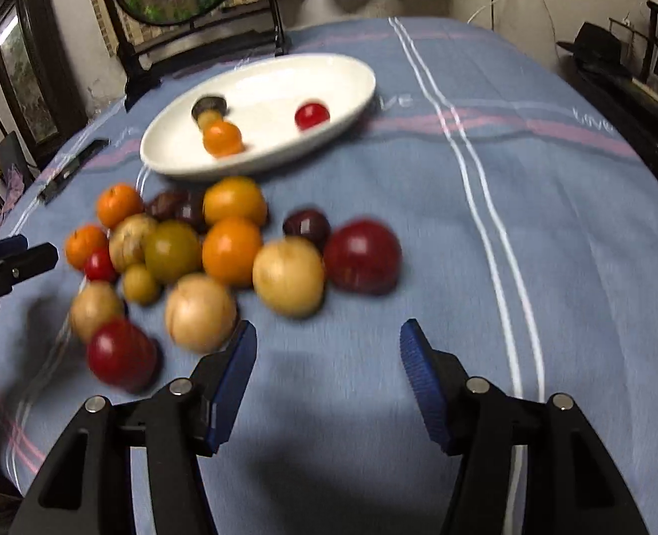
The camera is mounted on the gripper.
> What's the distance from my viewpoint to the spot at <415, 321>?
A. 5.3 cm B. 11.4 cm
B. 11.4 cm
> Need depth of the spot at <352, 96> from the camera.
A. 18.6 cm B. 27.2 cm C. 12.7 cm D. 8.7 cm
B. 27.2 cm
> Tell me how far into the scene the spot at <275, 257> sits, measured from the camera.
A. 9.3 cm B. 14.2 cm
B. 14.2 cm
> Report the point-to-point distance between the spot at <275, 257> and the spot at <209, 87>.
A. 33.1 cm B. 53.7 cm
A. 33.1 cm
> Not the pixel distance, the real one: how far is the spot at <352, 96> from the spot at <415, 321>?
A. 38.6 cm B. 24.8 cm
B. 24.8 cm
